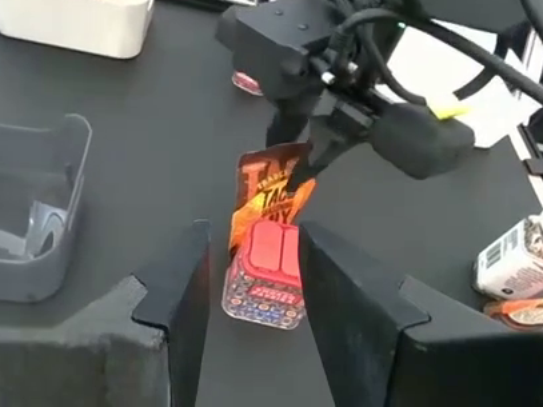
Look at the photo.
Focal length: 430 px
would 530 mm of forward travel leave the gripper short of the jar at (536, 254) No.
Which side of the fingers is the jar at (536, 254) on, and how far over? Estimate: 0.256 m right.
